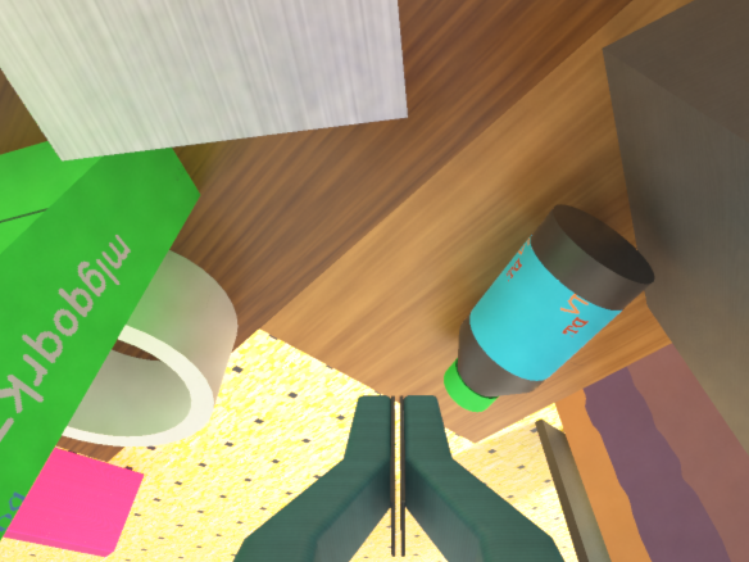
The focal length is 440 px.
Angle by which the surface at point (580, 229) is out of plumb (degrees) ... 0
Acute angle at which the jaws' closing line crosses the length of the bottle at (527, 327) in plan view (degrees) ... 65
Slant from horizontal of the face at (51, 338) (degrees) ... 90
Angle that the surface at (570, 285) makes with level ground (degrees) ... 36
